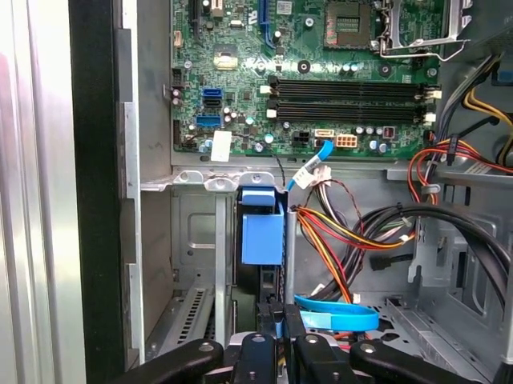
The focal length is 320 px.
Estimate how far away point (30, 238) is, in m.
0.321
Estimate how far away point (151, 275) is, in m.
0.242
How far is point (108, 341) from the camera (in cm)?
15.1
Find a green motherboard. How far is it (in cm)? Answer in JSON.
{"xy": [262, 71], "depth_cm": 28.7}
